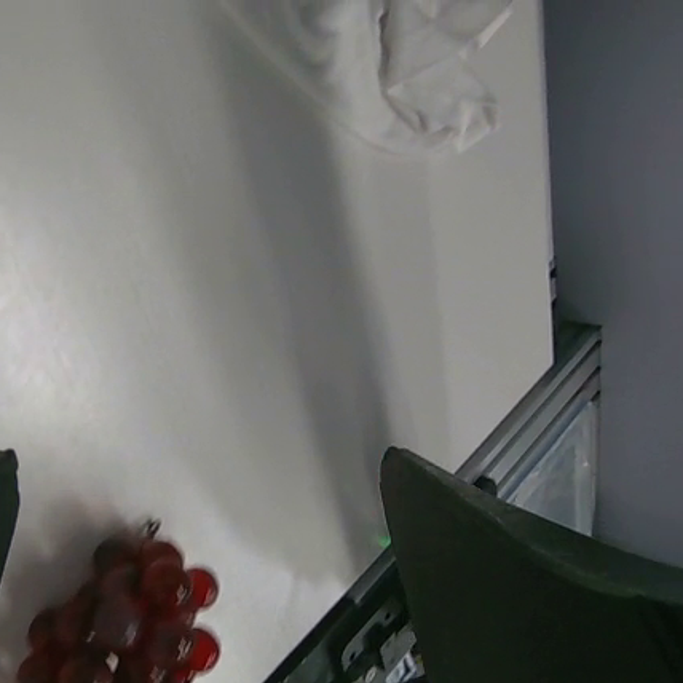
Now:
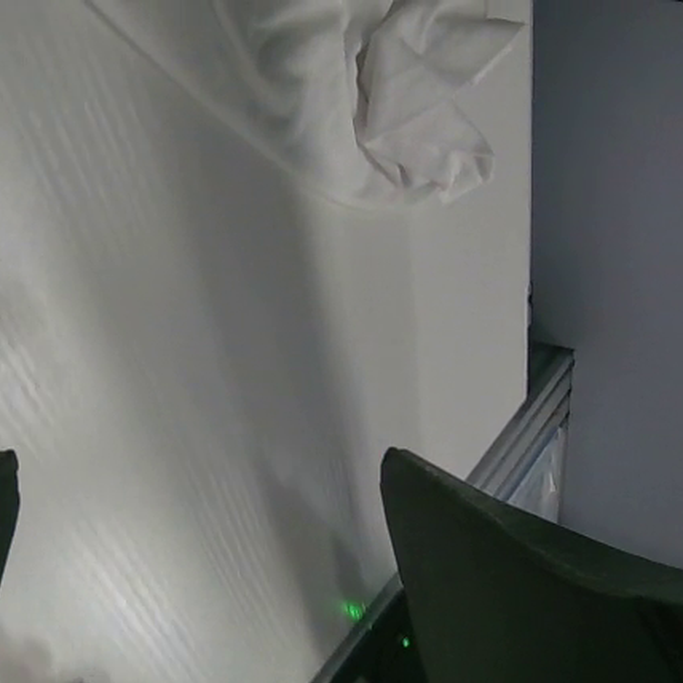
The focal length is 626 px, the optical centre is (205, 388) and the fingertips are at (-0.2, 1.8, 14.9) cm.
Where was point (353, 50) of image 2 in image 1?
[377, 13]
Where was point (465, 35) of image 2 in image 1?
[469, 2]
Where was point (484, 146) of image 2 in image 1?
[489, 96]
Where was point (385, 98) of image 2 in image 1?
[402, 51]
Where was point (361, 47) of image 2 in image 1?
[383, 11]
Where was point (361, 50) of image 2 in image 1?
[383, 14]
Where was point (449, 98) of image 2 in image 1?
[457, 54]
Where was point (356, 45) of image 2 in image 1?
[379, 10]
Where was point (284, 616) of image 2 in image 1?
[322, 521]
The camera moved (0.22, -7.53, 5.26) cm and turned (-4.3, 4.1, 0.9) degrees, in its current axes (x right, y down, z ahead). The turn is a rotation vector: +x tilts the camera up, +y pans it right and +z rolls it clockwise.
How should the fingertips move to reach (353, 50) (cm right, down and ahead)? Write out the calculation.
Same point in image 1: (377, 13)
Lens distortion: small
With the camera's turn undone = (377, 13) rotated by (4.3, -4.1, -0.9) degrees = (330, -49)
Parallax in y = -49 - 50 = -99 px
Pixels from centre = -49 - 388 = -437 px
Depth = (focal length * move down - pixels from centre * move ahead) / parallax = (626 * (-7.53) - (-437) * 5.26) / (-99) = (-4713.78 - (-2298.62)) / (-99) = -2415.16 / (-99) = 24.4 cm
Right of the camera ≈ 5.8 cm
Down from the camera ≈ -13.4 cm
Offset = (right, down, depth) - fingertips = (5.8, -13.4, 24.4) - (-0.2, 1.8, 14.9) = (6.0, -15.2, 9.5) cm
Between the fingers? no
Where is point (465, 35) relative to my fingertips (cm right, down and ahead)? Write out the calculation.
Same point in image 1: (469, 2)
Lens distortion: small
With the camera's turn undone = (469, 2) rotated by (4.3, -4.1, -0.9) degrees = (423, -58)
Parallax in y = -58 - 35 = -93 px
Pixels from centre = -58 - 388 = -446 px
Depth = (focal length * move down - pixels from centre * move ahead) / parallax = (626 * (-7.53) - (-446) * 5.26) / (-93) = (-4713.78 - (-2345.96)) / (-93) = -2367.82 / (-93) = 25.5 cm
Right of the camera ≈ 10.7 cm
Down from the camera ≈ -14.6 cm
Offset = (right, down, depth) - fingertips = (10.7, -14.6, 25.5) - (-0.2, 1.8, 14.9) = (10.9, -16.4, 10.6) cm
Between the fingers? no
